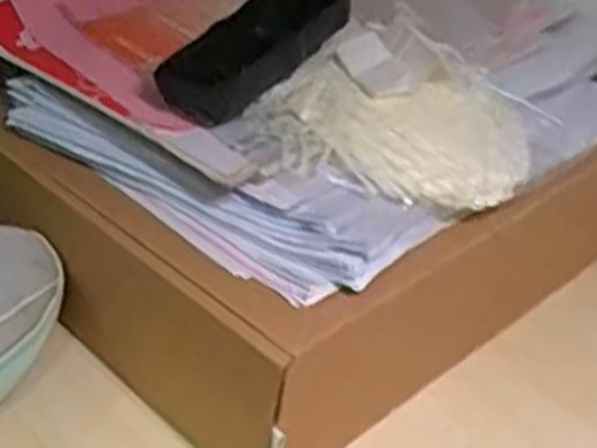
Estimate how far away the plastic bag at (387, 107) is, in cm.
44.4
